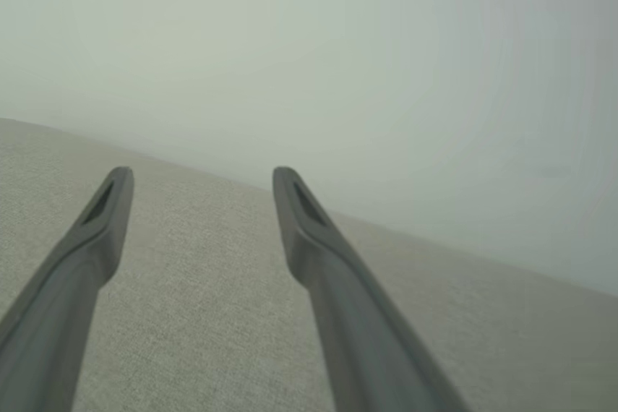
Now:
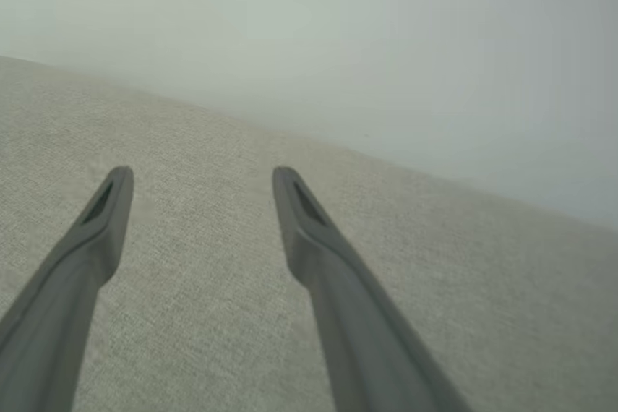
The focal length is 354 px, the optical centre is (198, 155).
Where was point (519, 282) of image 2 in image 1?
[425, 291]
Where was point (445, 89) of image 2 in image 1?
[380, 158]
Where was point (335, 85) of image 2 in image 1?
[299, 153]
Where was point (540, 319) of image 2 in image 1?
[437, 313]
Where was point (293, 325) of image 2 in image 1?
[279, 318]
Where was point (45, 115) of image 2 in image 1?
[76, 174]
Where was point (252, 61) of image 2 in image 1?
[234, 132]
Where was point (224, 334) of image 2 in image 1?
[235, 324]
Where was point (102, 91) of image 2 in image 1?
[116, 155]
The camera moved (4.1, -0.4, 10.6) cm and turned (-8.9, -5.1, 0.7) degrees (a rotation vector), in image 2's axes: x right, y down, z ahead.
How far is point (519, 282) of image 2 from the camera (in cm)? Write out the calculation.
Match in image 1: (425, 291)
Lens distortion: too large to triangulate
Depth ~ 20.6 cm
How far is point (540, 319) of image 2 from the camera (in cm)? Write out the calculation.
Match in image 1: (437, 313)
Lens distortion: too large to triangulate
Depth ~ 18.5 cm
